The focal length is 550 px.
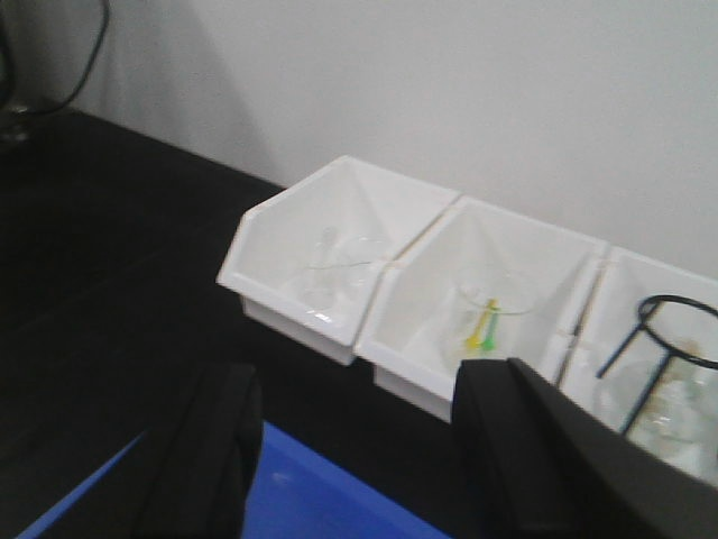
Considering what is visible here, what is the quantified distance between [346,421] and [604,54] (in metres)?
0.428

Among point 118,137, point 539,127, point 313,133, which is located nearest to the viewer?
point 539,127

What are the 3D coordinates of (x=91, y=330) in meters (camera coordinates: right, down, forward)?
(-0.281, 0.081, 0.589)

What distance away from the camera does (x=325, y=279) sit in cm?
65.0

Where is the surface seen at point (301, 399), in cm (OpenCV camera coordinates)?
(-5.4, 13.9, 53.0)

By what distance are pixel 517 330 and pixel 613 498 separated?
0.505m

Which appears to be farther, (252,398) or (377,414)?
(377,414)

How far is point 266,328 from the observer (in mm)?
612

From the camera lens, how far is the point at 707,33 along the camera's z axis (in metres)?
0.488

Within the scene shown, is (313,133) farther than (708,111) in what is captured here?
Yes

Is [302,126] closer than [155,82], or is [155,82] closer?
[302,126]

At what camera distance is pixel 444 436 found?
0.505m

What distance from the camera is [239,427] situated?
0.097m

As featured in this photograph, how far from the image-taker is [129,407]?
50.9 centimetres

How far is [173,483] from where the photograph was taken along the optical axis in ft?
0.262

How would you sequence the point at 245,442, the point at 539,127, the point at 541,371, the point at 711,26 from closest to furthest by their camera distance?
the point at 245,442
the point at 541,371
the point at 711,26
the point at 539,127

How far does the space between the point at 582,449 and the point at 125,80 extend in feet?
3.200

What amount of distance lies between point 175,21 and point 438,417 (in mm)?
655

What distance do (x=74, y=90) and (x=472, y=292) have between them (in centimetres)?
78.4

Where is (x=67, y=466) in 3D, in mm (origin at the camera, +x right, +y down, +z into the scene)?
(-234, 172, 452)

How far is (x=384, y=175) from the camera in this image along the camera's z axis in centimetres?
71.5

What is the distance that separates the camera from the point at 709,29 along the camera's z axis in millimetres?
487

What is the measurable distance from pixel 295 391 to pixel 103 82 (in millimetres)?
685
